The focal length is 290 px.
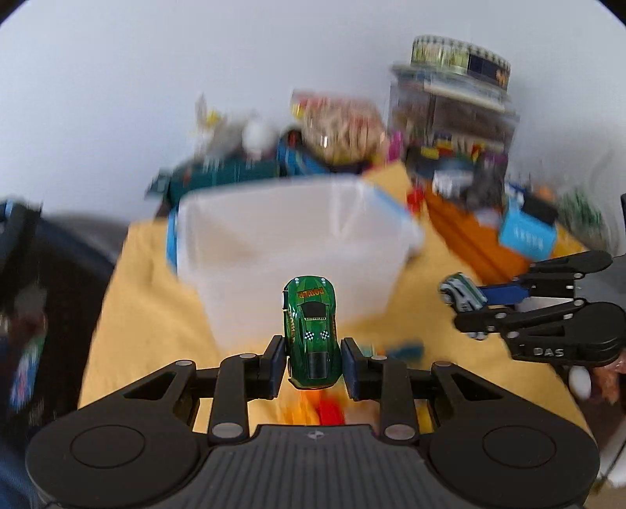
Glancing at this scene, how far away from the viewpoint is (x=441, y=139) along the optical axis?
0.61 meters

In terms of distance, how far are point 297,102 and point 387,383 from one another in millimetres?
786

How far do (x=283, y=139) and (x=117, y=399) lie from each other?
27.93 inches

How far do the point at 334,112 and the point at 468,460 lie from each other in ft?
2.45

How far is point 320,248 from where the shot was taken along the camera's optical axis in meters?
0.47

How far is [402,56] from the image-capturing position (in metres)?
0.64

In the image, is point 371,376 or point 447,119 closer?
point 371,376

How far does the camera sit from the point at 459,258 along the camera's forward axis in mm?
524

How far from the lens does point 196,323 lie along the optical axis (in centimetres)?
35.8

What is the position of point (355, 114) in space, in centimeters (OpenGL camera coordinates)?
(10.5, 40.6, -63.6)

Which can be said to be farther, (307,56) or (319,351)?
(307,56)

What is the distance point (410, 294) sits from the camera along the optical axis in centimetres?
42.9

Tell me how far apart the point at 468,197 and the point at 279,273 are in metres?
0.42

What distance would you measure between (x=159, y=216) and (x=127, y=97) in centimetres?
36.0

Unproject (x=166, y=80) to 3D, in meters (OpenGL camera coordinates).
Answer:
(-0.376, 0.508, -0.551)

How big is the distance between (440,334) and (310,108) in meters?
0.63

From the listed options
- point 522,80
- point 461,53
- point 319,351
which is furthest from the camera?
point 522,80

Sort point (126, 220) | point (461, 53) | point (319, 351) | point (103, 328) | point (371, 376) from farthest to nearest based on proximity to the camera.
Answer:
point (126, 220)
point (461, 53)
point (103, 328)
point (319, 351)
point (371, 376)

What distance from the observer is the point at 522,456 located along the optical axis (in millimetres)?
43

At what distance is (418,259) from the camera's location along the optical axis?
509 millimetres

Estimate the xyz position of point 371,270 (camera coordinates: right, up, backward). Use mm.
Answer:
(66, 10, -326)

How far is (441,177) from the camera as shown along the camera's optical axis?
53.3 centimetres

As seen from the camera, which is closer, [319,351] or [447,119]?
[319,351]
